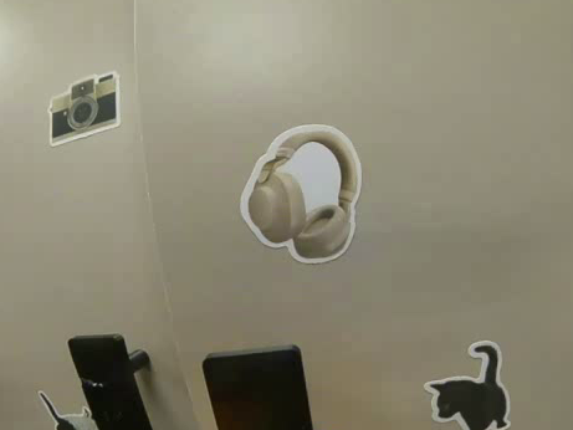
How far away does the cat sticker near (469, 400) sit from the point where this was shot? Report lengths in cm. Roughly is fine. 14 cm
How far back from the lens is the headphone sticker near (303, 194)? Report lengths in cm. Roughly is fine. 15 cm
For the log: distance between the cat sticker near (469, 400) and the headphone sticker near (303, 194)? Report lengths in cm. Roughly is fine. 12 cm
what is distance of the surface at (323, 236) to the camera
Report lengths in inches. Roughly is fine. 6 in
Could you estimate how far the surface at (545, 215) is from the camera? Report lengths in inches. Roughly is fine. 5 in
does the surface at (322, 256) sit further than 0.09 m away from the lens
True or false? true
